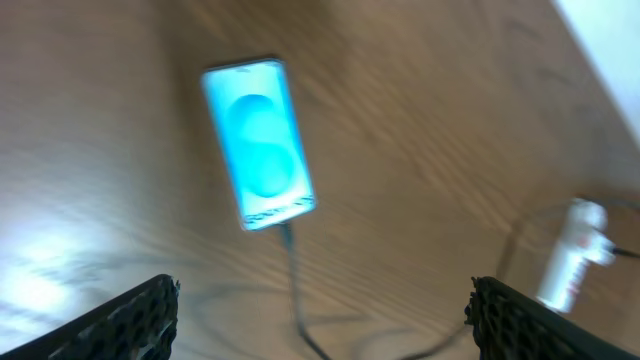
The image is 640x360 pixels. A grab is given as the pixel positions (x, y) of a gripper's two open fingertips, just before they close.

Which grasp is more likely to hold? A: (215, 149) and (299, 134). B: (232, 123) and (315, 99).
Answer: A

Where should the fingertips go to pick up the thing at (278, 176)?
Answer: [[212, 159], [304, 136]]

